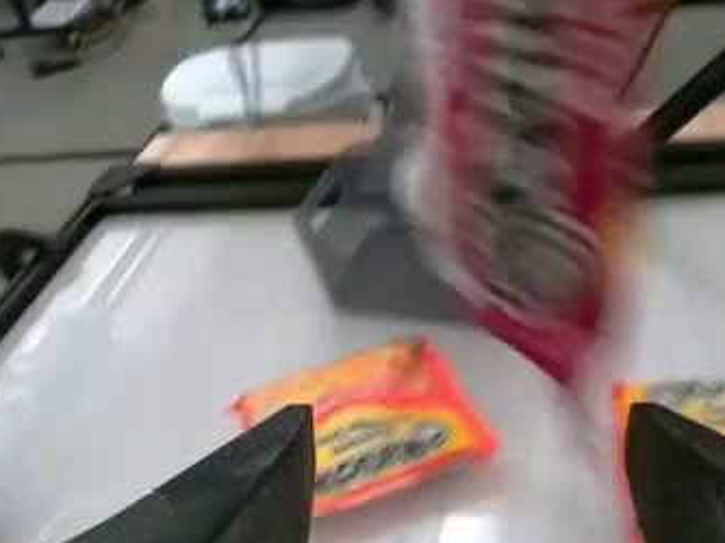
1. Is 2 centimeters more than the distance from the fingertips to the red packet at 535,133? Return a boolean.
false
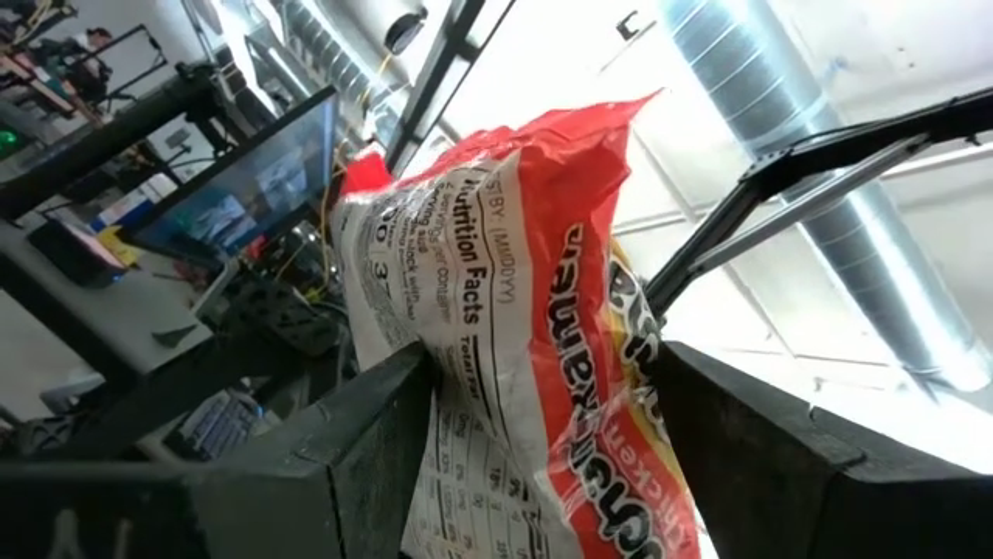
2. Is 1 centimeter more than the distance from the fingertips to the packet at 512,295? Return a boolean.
false
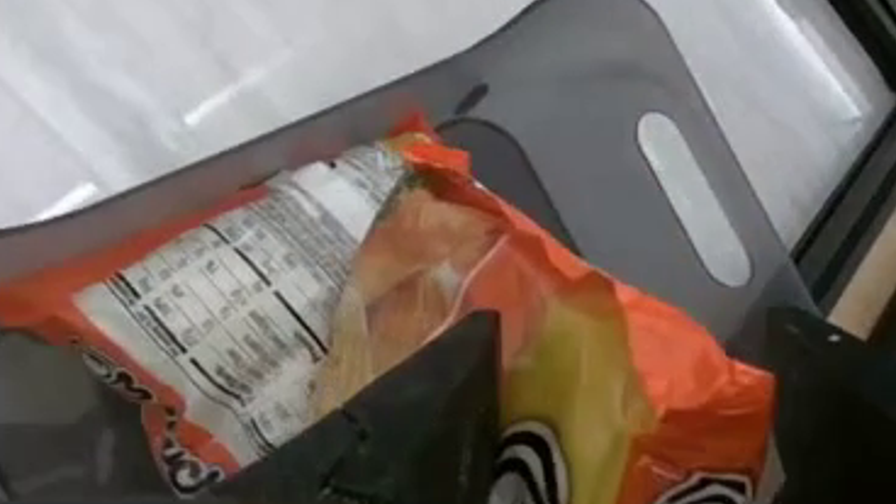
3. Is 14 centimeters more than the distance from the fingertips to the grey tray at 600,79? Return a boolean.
false
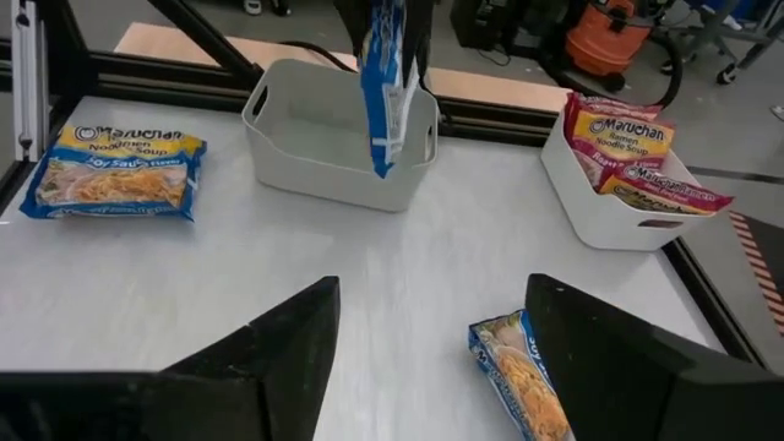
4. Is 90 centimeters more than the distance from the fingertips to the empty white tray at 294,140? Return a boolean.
true
